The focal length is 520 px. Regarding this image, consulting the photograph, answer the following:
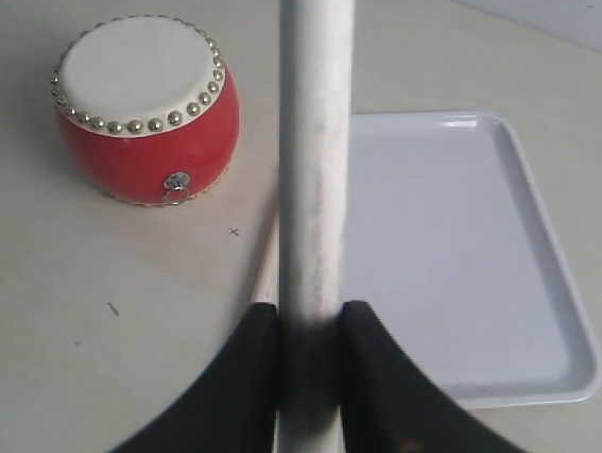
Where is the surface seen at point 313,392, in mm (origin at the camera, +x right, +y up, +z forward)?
(3, -34, 109)

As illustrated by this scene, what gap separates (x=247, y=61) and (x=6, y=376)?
34.5cm

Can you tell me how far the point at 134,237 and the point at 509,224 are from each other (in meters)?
0.303

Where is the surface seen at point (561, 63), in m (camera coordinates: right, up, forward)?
(0.268, 0.168, 0.534)

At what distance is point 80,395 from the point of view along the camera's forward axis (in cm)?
35.7

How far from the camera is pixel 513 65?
531mm

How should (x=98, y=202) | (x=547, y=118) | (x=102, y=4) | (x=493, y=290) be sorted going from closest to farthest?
(x=493, y=290) < (x=98, y=202) < (x=547, y=118) < (x=102, y=4)

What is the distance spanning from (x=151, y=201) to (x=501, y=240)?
279 mm

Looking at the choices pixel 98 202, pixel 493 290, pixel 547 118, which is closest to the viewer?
pixel 493 290

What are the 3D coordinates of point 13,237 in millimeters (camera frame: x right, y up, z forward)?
(-225, -8, 416)

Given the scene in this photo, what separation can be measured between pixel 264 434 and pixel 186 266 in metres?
0.327

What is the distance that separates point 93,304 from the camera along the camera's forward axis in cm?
38.9

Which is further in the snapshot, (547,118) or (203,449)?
(547,118)

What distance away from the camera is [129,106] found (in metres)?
0.350

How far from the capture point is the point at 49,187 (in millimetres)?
440

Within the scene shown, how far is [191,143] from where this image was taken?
0.370 metres

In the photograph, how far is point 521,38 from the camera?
1.814 feet

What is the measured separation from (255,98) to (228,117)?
113 millimetres

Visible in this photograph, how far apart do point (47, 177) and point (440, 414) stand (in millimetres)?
443

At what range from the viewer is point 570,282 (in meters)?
0.398

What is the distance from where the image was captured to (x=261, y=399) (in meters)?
0.086

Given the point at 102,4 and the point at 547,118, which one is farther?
the point at 102,4

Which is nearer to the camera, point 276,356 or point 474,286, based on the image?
point 276,356
